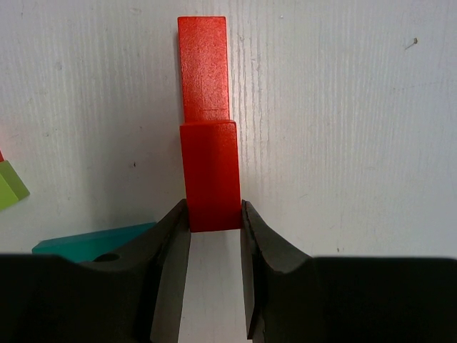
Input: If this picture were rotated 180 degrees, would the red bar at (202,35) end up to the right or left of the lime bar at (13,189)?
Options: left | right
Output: left
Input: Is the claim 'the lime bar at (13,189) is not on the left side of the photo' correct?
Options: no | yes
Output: no
